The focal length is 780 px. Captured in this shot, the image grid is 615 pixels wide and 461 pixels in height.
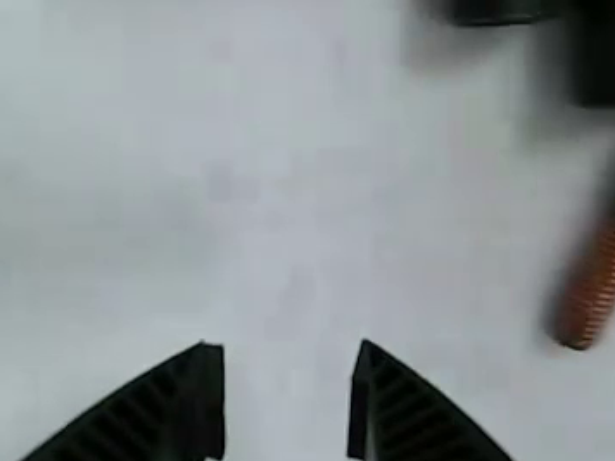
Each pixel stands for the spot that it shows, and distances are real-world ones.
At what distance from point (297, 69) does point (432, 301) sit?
0.185 feet

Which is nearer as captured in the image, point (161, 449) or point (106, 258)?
point (161, 449)

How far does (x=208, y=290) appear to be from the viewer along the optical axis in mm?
168

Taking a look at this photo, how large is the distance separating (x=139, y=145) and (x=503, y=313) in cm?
8.5

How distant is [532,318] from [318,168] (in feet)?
0.184

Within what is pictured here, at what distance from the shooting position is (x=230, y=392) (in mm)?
172

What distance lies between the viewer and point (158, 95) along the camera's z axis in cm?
16.0

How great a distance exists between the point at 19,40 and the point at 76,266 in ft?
0.158

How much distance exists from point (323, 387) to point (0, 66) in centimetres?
9.7

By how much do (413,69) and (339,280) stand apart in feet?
0.151

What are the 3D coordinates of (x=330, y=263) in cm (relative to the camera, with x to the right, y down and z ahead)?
(0.5, 0.7, 16.7)

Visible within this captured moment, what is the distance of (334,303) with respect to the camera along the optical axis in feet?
0.553

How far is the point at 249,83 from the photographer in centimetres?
16.0

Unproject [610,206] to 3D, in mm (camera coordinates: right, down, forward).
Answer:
(62, -5, 164)

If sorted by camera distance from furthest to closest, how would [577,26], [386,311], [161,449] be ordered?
[386,311], [577,26], [161,449]

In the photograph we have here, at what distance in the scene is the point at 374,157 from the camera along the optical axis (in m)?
0.163

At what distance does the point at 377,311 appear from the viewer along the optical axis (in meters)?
0.169

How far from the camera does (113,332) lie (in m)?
0.169

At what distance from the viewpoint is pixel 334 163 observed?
16.3 cm

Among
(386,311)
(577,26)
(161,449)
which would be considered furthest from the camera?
(386,311)

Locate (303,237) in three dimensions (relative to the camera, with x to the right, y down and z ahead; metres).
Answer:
(-0.001, 0.001, 0.166)
